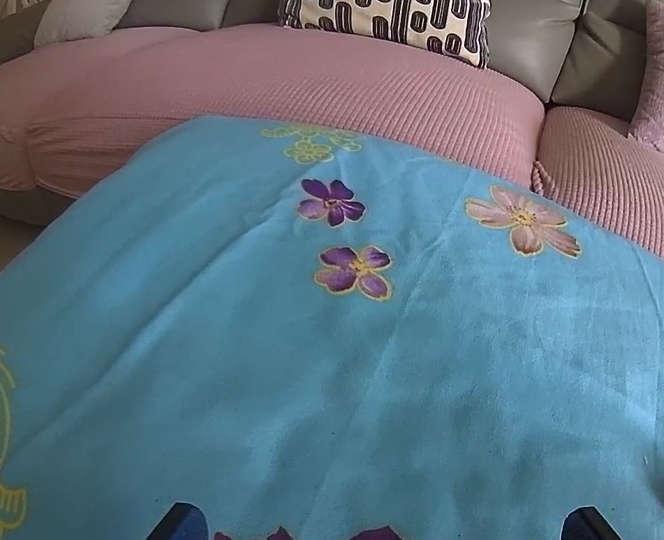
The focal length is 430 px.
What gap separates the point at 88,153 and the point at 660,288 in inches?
26.74

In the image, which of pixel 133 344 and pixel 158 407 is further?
pixel 133 344

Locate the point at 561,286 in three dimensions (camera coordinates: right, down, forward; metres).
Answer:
(0.140, 0.004, 0.239)

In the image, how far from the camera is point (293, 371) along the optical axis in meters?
0.177

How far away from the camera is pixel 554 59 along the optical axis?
73.0 cm

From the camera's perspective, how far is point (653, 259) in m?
0.280

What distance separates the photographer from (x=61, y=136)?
1.798 ft

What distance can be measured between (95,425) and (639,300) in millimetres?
325

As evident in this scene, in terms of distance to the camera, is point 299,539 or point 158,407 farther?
point 158,407

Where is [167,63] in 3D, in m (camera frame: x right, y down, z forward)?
(-0.248, -0.325, 0.563)

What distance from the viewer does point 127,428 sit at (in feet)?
0.486

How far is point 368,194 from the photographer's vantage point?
0.921 feet

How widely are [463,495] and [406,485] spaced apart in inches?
0.92

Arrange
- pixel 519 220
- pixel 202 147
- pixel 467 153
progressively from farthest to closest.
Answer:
pixel 467 153 → pixel 202 147 → pixel 519 220

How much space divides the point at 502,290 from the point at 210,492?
0.182m

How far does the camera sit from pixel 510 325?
8.23 inches

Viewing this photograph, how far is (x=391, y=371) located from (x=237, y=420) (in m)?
0.070

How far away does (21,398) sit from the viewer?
14.9 cm

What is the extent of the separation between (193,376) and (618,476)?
198 mm

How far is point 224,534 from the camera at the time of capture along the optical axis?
0.122m

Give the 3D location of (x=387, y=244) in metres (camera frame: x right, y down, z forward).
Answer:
(0.032, -0.015, 0.245)

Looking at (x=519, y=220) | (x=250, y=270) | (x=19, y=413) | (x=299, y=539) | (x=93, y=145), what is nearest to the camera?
(x=299, y=539)
